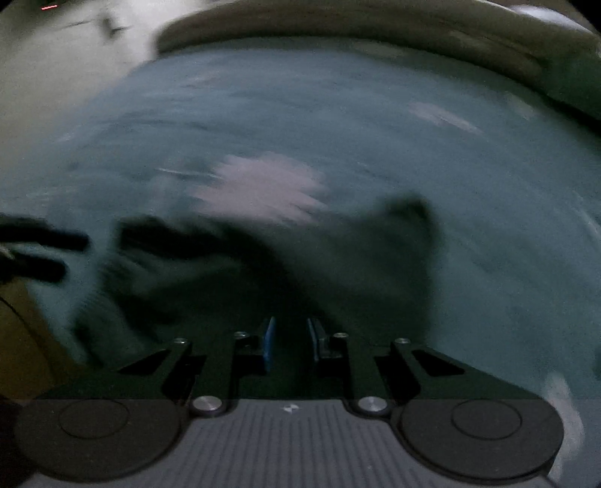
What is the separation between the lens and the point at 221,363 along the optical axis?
0.248 feet

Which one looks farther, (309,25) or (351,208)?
(309,25)

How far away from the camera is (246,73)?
539 millimetres

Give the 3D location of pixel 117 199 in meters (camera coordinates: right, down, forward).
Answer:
(-0.249, -0.083, 0.341)

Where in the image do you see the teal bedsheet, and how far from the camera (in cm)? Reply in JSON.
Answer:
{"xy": [338, 112], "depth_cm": 38.3}

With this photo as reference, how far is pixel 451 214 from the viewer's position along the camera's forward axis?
0.250 m

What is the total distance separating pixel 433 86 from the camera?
0.424m

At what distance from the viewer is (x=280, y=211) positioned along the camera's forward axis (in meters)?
0.280

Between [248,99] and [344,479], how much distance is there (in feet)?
1.736

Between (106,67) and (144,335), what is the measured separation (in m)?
1.937

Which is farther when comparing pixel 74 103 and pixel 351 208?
pixel 74 103

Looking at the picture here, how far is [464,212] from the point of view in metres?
0.249

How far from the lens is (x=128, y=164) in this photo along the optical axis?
38.8cm

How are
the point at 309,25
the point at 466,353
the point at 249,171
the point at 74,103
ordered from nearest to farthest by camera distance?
1. the point at 466,353
2. the point at 249,171
3. the point at 309,25
4. the point at 74,103

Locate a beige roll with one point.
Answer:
(375, 22)

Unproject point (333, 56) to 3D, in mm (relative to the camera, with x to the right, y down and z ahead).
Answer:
(106, -491, 551)

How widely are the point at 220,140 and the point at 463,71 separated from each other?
618 millimetres

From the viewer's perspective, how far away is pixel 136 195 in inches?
13.22

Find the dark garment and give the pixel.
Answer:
[338, 255]
